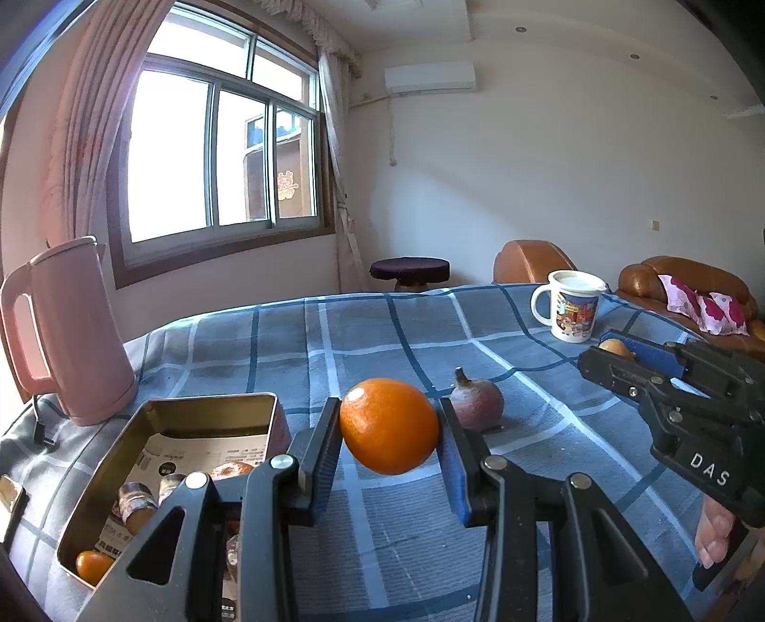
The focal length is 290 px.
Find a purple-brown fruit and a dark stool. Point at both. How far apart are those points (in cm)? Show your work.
Purple-brown fruit: at (476, 404), depth: about 22.7 cm
Dark stool: at (410, 270), depth: about 208.5 cm
Gap across the image: about 50.0 cm
Depth gap = 208.5 - 22.7 = 185.8 cm
Straight-line distance = sqrt(gap across the image^2 + depth gap^2) = sqrt(50.0^2 + 185.8^2) = 192.4 cm
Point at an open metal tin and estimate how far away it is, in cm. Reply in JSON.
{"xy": [201, 406], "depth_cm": 22.3}
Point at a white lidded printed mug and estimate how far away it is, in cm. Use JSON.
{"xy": [571, 306], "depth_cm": 37.4}
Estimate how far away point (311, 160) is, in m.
2.039
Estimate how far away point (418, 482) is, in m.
0.193
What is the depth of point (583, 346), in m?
0.382
